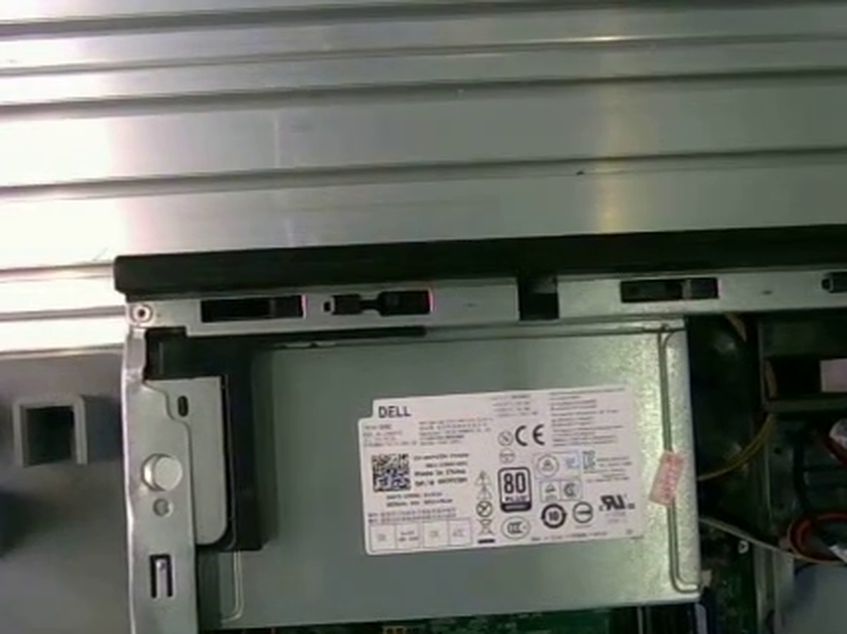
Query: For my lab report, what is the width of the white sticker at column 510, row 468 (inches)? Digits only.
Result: 1.7
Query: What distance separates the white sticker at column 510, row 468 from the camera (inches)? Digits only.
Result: 8.5
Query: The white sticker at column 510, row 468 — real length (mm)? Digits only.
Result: 76
